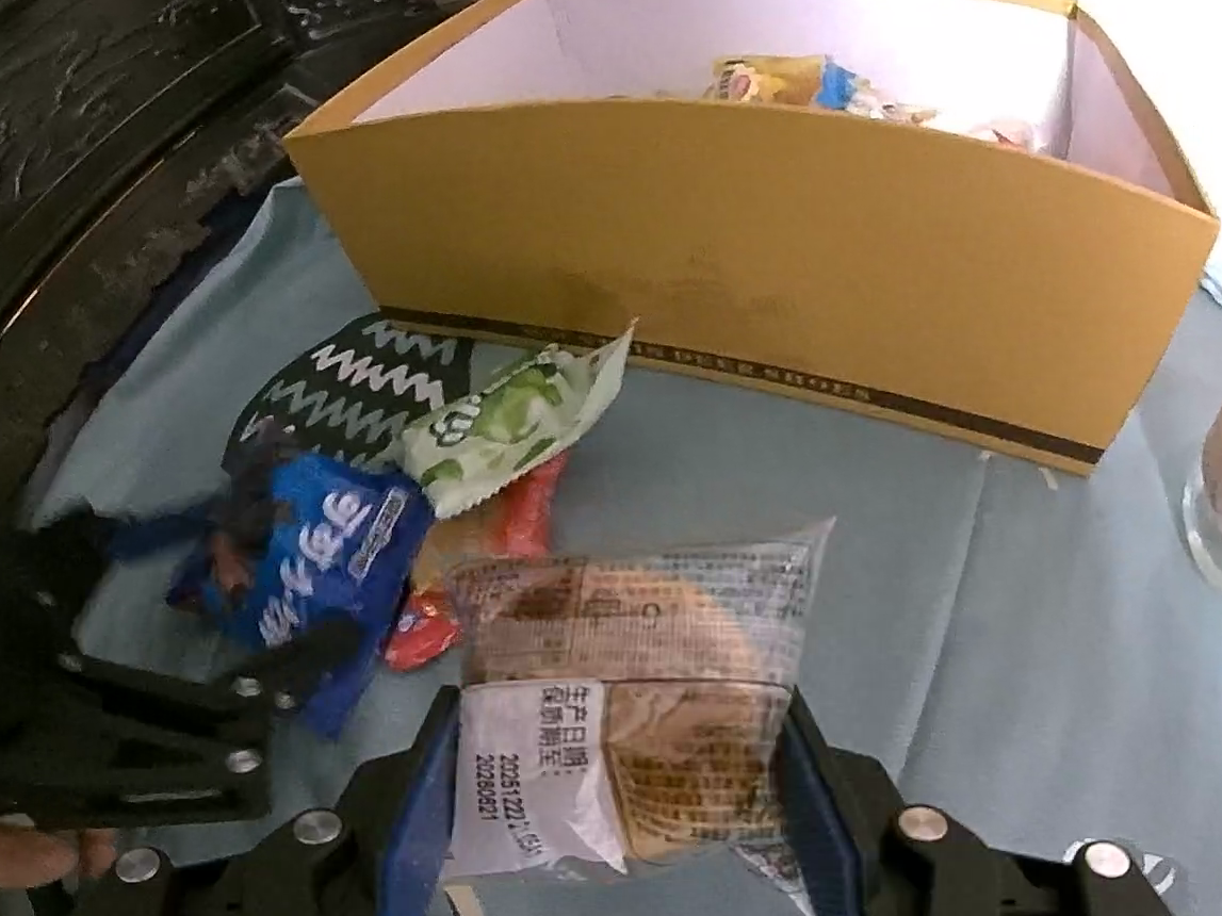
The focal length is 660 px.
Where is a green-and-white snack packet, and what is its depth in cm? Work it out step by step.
Pixel: (515, 412)
Opposite edges: (415, 481), (626, 357)
Size in pixels = sqrt((626 - 415)^2 + (481 - 357)^2) = 245 px
Physical size ≈ 7.8 cm
Distance = focal length * physical size / size in pixels = 660 * 7.8 / 245 = 21.0 cm
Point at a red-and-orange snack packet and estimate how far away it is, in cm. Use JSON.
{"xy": [515, 519], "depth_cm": 20.4}
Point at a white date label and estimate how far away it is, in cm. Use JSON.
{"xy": [534, 779], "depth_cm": 9.6}
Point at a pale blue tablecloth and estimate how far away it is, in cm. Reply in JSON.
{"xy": [1003, 689], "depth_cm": 16.8}
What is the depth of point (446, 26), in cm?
25.5
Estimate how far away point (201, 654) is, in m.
0.231
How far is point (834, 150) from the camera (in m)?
0.138
